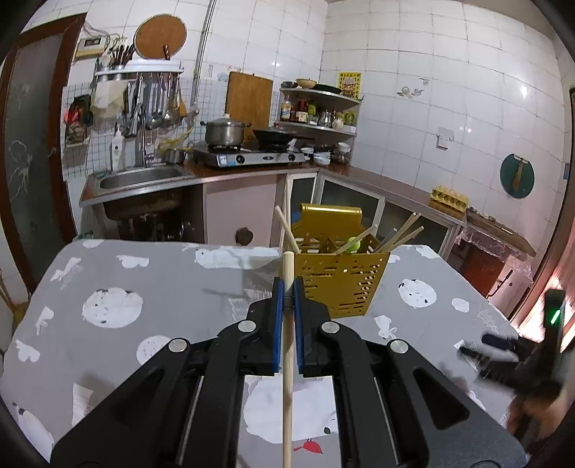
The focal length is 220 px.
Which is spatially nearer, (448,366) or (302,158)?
(448,366)

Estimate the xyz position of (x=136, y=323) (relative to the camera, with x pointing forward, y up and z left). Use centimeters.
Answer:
(25.6, -14.1, 22.8)

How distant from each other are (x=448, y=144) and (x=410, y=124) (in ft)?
1.198

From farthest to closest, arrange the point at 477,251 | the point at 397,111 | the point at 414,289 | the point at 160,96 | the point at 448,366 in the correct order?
the point at 397,111
the point at 477,251
the point at 160,96
the point at 414,289
the point at 448,366

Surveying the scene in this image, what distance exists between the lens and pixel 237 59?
130.5cm

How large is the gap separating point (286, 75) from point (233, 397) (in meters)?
2.190

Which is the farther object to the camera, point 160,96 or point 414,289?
point 160,96

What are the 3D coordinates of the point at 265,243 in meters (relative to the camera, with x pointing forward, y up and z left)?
(1.616, -0.098, 0.162)

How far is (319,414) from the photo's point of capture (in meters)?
0.192

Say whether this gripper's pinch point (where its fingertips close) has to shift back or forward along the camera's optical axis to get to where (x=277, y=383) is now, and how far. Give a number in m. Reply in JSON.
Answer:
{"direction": "forward", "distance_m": 0.099}

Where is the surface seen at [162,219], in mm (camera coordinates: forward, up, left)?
(1331, 67, 842)

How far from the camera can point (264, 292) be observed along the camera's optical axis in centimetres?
37.8

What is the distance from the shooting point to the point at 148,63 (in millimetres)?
861

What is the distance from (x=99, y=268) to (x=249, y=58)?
178.0cm

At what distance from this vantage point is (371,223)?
1418 millimetres

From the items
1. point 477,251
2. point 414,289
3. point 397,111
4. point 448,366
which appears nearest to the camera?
point 448,366

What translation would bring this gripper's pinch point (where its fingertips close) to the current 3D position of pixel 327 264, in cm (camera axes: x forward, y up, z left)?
(15.8, -1.1, -5.3)

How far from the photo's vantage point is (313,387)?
22.7 centimetres

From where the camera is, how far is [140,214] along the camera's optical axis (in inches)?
34.95

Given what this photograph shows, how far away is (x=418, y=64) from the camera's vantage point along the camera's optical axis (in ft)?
4.081

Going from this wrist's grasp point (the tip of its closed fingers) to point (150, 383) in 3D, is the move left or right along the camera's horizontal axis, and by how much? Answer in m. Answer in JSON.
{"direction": "left", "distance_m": 0.042}

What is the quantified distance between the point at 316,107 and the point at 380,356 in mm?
2149

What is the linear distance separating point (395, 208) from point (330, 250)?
111.6cm

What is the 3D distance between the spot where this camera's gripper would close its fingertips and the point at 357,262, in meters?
0.196

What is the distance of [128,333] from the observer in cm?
23.6

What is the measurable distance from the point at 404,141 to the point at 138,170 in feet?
6.448

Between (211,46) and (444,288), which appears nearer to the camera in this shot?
(444,288)
